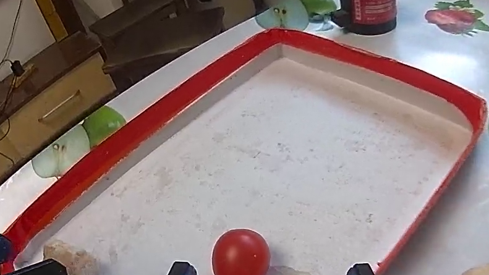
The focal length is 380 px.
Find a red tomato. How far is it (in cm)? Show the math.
Position in the image: (240, 257)
Edges: (212, 262), (269, 262)
Size in the image = 269 − 212 = 57 px
Physical size ≈ 2.9 cm
Depth = focal length × physical size ÷ size in the image = 380 × 2.9 ÷ 57 = 19.3 cm
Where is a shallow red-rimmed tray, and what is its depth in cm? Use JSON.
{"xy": [315, 143], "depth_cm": 26.0}
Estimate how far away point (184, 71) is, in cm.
32.9
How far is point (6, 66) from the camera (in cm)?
160.9
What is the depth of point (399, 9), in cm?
37.6
